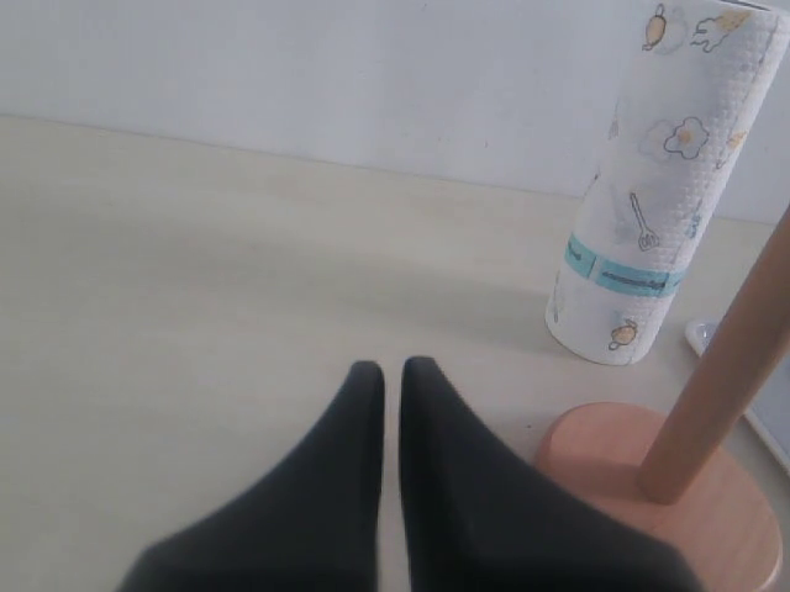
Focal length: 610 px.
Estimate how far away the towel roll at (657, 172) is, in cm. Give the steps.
Real size ≈ 7.7 cm
Edges: (606, 150), (719, 200)
Size in the image = sqrt((719 - 606)^2 + (200 - 150)^2) = 124 px
Depth = focal length * real size / size in the image = 610 * 7.7 / 124 = 37.9 cm
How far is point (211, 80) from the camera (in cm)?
62.2
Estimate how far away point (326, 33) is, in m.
0.594
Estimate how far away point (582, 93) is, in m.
0.621
